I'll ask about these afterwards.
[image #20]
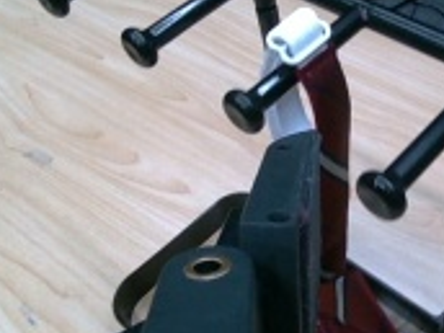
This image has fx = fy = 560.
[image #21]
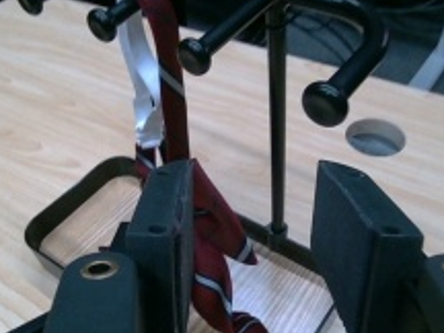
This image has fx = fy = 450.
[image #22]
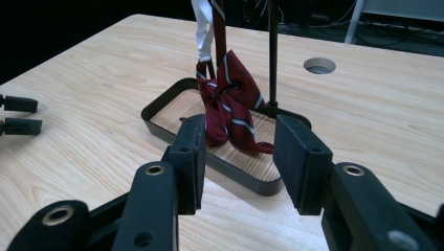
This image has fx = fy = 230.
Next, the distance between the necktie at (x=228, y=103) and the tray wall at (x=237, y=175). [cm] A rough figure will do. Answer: around 7 centimetres
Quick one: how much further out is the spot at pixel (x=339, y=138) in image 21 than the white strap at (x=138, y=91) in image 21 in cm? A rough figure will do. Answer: around 16 centimetres
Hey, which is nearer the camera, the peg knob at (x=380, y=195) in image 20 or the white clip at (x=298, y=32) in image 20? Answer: the peg knob
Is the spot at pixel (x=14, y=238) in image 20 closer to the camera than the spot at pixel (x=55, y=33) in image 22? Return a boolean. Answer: true
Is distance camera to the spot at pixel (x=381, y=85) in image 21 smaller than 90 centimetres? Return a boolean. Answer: true
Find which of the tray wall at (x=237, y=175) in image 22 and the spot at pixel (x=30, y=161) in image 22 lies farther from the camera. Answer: the spot at pixel (x=30, y=161) in image 22
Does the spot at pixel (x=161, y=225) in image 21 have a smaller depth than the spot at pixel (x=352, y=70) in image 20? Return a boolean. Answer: true
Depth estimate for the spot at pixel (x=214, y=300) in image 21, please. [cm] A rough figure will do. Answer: around 22 centimetres
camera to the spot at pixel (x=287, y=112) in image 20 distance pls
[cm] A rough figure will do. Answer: around 16 centimetres
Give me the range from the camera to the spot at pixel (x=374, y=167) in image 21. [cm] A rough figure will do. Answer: around 36 centimetres
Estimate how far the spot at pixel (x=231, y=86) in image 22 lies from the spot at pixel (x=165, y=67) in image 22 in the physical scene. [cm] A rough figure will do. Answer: around 24 centimetres
